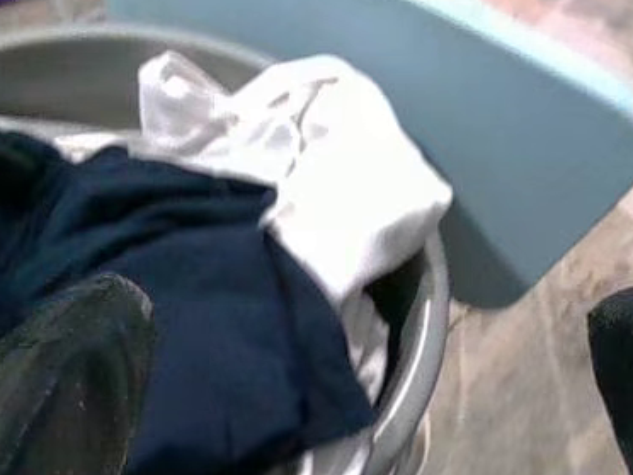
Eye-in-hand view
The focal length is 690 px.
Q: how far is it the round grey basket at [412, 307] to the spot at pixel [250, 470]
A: 13.8 centimeters
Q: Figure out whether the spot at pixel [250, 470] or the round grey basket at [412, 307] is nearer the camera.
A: the spot at pixel [250, 470]
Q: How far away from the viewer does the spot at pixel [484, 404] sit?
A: 101.5 centimeters
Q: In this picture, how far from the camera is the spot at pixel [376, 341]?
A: 34.7 centimeters
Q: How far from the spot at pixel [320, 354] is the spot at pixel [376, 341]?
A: 7.0 centimeters
